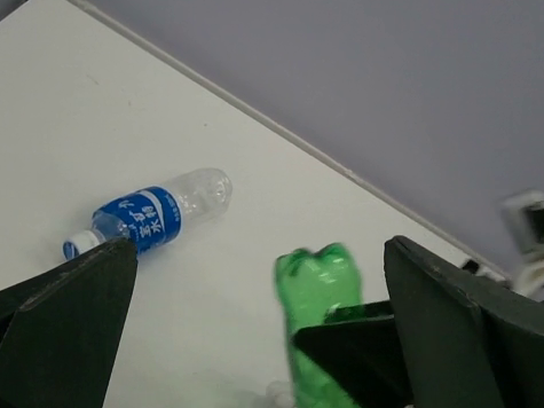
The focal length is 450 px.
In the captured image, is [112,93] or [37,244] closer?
[37,244]

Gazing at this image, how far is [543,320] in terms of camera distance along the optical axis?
77 mm

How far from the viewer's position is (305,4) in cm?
67.4

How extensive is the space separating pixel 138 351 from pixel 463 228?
0.764m

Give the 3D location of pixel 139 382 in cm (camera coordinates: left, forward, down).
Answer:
(12.0, 40.9, 16.1)

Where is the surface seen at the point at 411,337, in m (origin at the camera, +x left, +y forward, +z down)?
(-0.039, 0.124, 0.037)

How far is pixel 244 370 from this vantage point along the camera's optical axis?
478 millimetres

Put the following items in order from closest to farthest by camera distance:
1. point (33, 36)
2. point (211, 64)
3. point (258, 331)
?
point (258, 331) → point (33, 36) → point (211, 64)

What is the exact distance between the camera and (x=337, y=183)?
812 mm

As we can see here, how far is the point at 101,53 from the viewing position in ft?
2.103

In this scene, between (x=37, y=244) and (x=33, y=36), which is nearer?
(x=37, y=244)

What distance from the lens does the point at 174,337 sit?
45.4cm

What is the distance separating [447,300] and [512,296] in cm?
1.3

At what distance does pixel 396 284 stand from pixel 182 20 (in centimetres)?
68.3

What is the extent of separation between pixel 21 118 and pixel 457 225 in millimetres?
830

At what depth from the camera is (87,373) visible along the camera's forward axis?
11.4 centimetres

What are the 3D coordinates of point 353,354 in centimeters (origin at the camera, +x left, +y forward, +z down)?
(-4.8, 26.6, 8.9)

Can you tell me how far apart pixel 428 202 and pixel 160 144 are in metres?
0.576

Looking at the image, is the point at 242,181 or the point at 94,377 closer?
the point at 94,377

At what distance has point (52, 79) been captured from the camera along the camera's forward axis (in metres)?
0.558

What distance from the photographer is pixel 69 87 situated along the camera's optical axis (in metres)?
0.567

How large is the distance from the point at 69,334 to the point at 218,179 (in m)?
0.461

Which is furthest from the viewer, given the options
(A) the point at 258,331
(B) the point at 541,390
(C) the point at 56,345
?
(A) the point at 258,331
